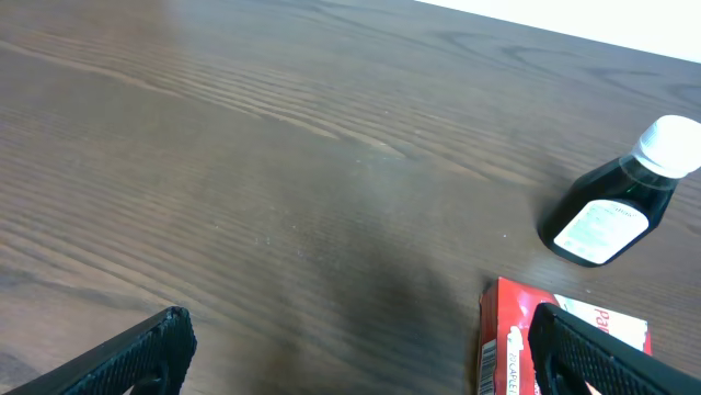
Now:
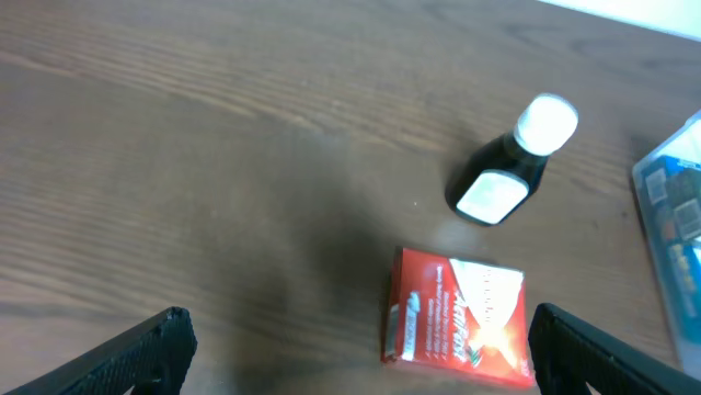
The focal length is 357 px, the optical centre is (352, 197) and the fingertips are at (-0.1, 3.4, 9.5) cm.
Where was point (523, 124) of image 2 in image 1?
[647, 141]
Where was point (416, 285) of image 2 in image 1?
[517, 319]
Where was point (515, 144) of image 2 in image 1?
[637, 164]
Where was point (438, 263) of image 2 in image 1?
[541, 297]
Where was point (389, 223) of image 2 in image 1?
[476, 253]
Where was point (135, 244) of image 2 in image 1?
[216, 248]
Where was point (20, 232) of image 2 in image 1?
[116, 226]
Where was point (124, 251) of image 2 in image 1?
[205, 254]
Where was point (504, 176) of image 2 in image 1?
[619, 203]
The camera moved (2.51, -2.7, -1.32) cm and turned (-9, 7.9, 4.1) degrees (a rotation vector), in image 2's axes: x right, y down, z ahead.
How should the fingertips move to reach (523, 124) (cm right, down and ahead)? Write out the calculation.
In image 1: (647, 141)
Lens distortion: small
Corrected for the turn = (647, 141) rotated by (9, -7.9, -4.1) degrees = (576, 72)
Shift in x = 576 - 523 = 53 px
Pixels from centre = 576 - 352 = 224 px
Depth = (focal length * move right - pixels from centre * move ahead) / shift = (357 * 2.51 - 224 * (-1.32)) / 53 = (896.07 - (-295.68)) / 53 = 1191.75 / 53 = 22.5 cm
Right of the camera = (x - centre x) * depth / focal length = (523 - 352) * 22.5 / 357 = 10.8 cm
Down from the camera = (y - centre y) * depth / focal length = (124 - 197) * 22.5 / 357 = -4.6 cm
Offset = (right, down, depth) - fingertips = (10.8, -4.6, 22.5) - (-0.1, 3.4, 9.5) = (10.9, -8.0, 13.0) cm
Between the fingers? no
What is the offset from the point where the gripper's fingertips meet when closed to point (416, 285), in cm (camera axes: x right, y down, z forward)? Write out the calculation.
In image 1: (517, 319)
Lens distortion: small
Corrected for the turn = (517, 319) rotated by (9, -7.9, -4.1) degrees = (461, 245)
Shift in x = 461 - 416 = 45 px
Pixels from centre = 461 - 352 = 109 px
Depth = (focal length * move right - pixels from centre * move ahead) / shift = (357 * 2.51 - 109 * (-1.32)) / 45 = (896.07 - (-143.88)) / 45 = 1039.95 / 45 = 23.1 cm
Right of the camera = (x - centre x) * depth / focal length = (416 - 352) * 23.1 / 357 = 4.1 cm
Down from the camera = (y - centre y) * depth / focal length = (285 - 197) * 23.1 / 357 = 5.7 cm
Offset = (right, down, depth) - fingertips = (4.1, 5.7, 23.1) - (-0.1, 3.4, 9.5) = (4.2, 2.3, 13.6) cm
Between the fingers? no
